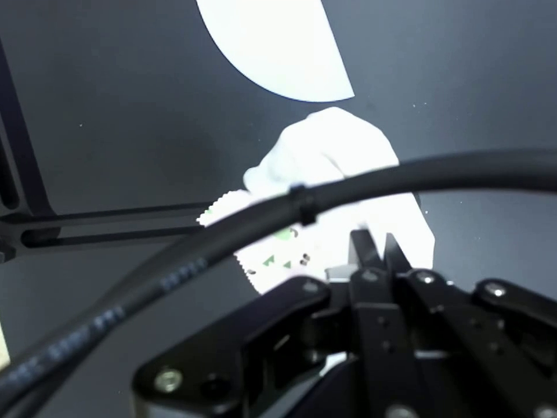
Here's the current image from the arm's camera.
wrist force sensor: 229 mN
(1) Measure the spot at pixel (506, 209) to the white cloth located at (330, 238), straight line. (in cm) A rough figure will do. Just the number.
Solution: 40
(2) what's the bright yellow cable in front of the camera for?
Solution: the cable is black, not yellow
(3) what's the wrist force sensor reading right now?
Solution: the wrist force sensor reads 229 mN.
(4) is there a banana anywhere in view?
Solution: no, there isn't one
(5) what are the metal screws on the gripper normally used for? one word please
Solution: fastening
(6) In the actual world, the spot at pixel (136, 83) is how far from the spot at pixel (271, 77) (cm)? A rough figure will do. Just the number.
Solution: 14
